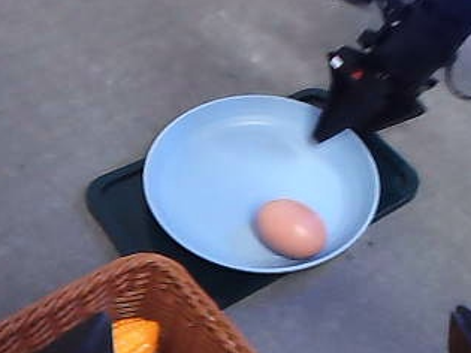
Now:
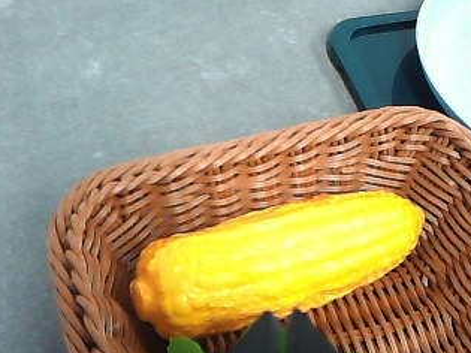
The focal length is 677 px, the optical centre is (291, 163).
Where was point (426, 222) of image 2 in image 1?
[163, 327]
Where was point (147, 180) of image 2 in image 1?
out of view
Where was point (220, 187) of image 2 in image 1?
out of view
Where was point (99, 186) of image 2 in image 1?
out of view
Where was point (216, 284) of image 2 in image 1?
out of view
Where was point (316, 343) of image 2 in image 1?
on the gripper
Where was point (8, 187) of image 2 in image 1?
out of view
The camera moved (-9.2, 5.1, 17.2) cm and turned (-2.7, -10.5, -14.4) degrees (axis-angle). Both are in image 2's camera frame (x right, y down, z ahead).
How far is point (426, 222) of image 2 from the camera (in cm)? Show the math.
Match in image 1: (163, 327)
Lens distortion: small
Corrected for the turn = (163, 327) rotated by (2.7, 10.5, 14.4) degrees = (256, 270)
Shift in x = 256 - 426 = -170 px
Pixels from centre = 256 - 291 = -35 px
Depth = (focal length * move right - pixels from centre * move ahead) / shift = (677 * (-9.2) - (-35) * 17.2) / (-170) = (-6228.4 - (-602)) / (-170) = -5626.4 / (-170) = 33.1 cm
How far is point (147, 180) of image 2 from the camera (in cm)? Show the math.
Match in image 1: out of view, so can't triangulate
Depth: about 28.5 cm
